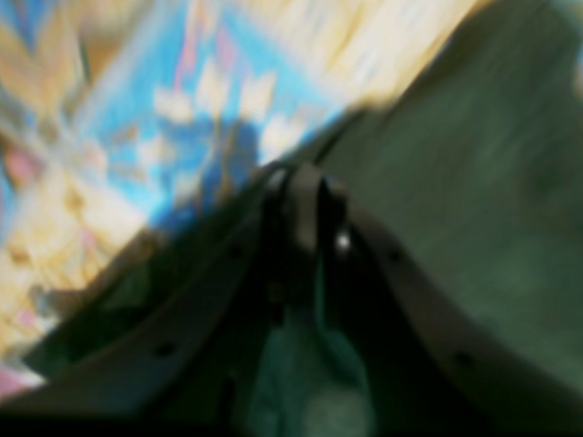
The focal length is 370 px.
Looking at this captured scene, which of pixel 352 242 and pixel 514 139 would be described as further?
pixel 514 139

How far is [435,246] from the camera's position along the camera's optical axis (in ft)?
0.521

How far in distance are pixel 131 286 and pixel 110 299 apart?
0.011 metres

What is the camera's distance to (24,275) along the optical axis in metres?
0.160

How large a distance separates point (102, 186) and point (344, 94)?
0.106m

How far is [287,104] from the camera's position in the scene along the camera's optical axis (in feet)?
0.498

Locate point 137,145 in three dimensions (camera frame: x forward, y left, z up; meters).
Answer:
(0.152, 0.062, 0.029)

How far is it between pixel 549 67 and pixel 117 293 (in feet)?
0.671

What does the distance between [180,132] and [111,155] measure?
2.9 cm

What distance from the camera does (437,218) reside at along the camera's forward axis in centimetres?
15.6

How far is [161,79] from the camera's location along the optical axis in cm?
14.7

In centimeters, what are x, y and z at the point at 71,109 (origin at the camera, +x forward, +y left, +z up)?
(14.7, 8.5, 4.2)

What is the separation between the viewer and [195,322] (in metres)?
0.064

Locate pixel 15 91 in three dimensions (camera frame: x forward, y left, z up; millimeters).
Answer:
(145, 104, 48)

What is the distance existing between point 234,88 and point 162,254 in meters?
0.076

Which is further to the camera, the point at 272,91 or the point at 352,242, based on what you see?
the point at 272,91

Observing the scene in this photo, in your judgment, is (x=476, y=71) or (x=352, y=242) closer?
(x=352, y=242)

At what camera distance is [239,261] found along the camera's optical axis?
3.18 inches

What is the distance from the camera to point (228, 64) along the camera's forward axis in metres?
0.147

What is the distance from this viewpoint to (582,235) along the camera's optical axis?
0.527ft

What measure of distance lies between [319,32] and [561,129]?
108mm
